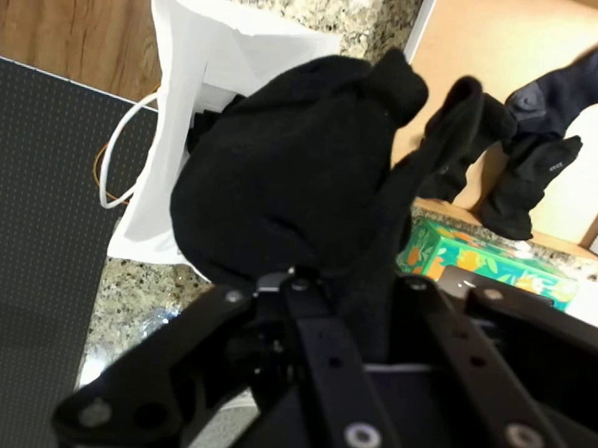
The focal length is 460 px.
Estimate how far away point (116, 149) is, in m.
1.557
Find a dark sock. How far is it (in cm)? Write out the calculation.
Pixel: (541, 154)
Edges: (496, 233), (550, 137)
Apparent size = sqrt((550 - 496)^2 + (233 - 137)^2) = 110 px
Real size ≈ 15.5 cm
Depth = focal length * real size / apparent size = 460 * 15.5 / 110 = 64.8 cm
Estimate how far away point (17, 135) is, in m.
1.546
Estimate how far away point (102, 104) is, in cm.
150.3
